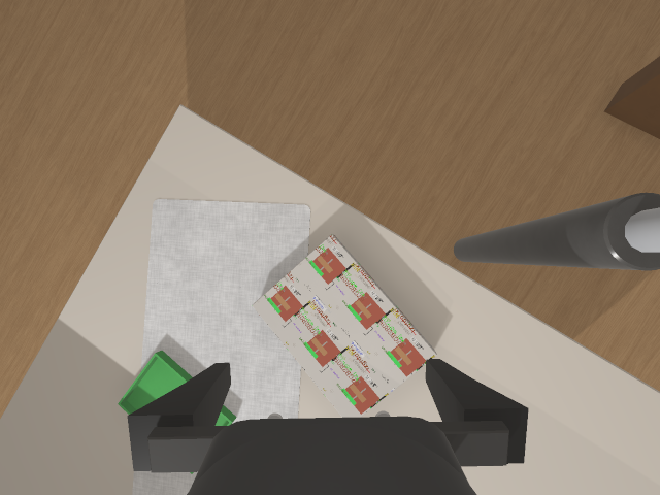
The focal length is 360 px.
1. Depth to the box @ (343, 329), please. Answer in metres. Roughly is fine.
~0.5 metres
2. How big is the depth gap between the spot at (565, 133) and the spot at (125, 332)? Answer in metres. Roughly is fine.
~0.8 metres
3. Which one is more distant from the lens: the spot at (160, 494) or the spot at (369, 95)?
the spot at (369, 95)
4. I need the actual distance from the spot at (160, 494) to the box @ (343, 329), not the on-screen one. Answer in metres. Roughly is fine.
~0.4 metres
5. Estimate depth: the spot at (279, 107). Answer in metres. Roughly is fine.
~1.5 metres
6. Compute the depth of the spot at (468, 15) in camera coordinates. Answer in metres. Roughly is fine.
~1.4 metres
